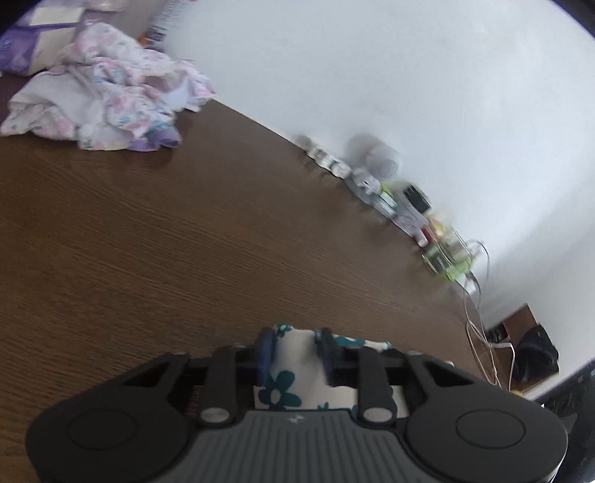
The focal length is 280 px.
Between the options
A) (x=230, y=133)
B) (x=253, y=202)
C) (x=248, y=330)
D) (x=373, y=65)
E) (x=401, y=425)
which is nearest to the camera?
(x=401, y=425)

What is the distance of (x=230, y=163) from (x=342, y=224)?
0.637 ft

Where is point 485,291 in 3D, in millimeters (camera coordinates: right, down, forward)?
(912, 111, 1110)

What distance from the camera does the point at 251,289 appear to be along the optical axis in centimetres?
22.1

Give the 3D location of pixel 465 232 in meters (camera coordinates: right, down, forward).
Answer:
(0.564, -0.123, 0.802)

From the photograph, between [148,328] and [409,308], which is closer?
[148,328]

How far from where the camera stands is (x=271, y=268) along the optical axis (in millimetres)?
252

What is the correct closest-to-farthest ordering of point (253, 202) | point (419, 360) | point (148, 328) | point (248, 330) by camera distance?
point (419, 360)
point (148, 328)
point (248, 330)
point (253, 202)

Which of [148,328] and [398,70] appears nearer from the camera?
[148,328]

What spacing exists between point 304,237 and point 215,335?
0.18m

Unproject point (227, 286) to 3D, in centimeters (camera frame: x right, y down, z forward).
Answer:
(-5.3, 1.3, 20.6)

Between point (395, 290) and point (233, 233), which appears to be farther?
point (395, 290)

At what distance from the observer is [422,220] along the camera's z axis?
66.0 centimetres

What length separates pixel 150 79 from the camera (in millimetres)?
228

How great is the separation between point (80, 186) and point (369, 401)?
9.18 inches

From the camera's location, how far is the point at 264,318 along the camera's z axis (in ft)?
0.69

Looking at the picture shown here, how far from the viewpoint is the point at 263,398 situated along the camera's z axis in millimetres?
136

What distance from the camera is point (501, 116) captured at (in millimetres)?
495

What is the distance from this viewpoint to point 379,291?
36.5cm

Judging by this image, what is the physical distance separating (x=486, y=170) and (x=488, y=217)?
7.92 inches

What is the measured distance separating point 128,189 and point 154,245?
63mm

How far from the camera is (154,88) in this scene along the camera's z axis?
224mm

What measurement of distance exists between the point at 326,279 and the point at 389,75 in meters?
0.46
